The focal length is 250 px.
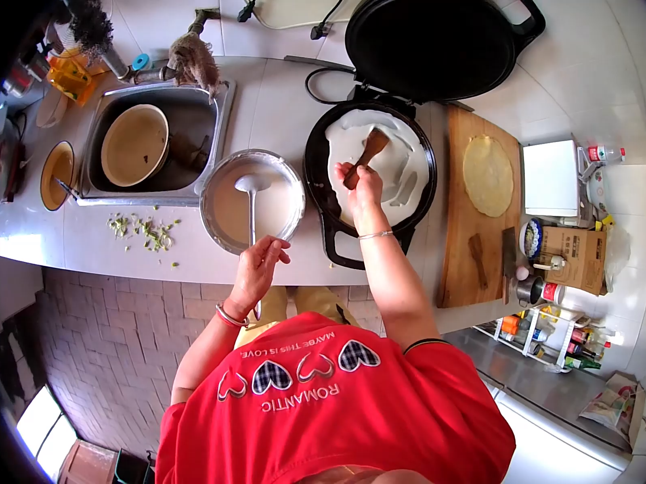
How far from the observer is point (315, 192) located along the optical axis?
53.2cm

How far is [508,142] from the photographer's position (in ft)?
2.355

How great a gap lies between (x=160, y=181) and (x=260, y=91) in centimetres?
39.1

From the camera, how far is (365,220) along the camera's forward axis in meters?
0.438

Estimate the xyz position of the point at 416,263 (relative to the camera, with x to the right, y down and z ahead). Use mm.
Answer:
(270, 62, 689)

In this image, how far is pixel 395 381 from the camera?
0.750 feet

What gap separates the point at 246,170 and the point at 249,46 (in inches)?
13.85

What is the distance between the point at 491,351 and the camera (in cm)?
120.8

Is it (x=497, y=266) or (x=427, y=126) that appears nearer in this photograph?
(x=427, y=126)

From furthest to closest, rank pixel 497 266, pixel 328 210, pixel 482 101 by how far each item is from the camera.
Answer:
pixel 497 266
pixel 482 101
pixel 328 210

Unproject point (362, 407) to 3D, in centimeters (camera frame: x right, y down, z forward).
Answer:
(3.5, 16.3, 20.2)

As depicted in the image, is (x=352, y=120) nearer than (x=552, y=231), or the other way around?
(x=352, y=120)

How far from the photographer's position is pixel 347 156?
0.549 meters

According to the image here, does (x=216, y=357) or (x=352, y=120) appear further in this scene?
(x=352, y=120)

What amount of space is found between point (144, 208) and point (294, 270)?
421mm

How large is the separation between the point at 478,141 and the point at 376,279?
64.5 cm

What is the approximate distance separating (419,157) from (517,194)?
543 millimetres

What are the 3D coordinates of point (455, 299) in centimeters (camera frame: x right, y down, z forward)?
(43.1, 19.1, 71.5)

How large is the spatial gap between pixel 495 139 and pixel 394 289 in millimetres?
758

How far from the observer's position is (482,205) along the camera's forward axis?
27.09 inches

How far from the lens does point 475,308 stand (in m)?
1.154

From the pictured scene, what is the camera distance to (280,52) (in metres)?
0.510

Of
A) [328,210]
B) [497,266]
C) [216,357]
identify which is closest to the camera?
[216,357]
